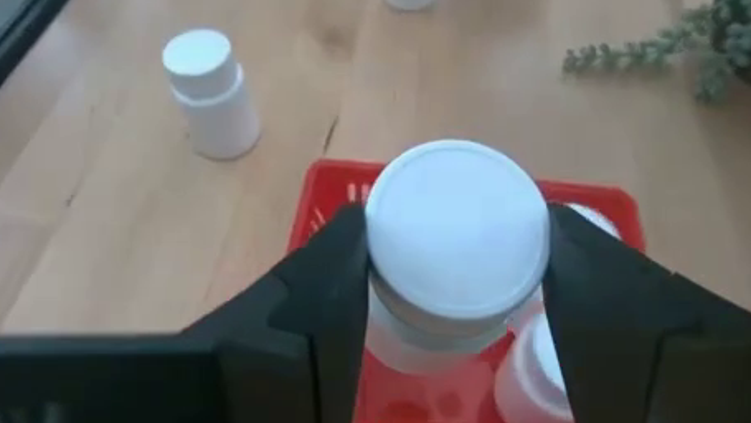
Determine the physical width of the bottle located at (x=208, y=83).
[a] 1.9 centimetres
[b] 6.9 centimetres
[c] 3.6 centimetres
c
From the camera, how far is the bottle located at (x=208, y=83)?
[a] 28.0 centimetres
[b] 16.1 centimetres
a
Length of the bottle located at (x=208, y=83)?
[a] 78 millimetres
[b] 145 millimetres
a
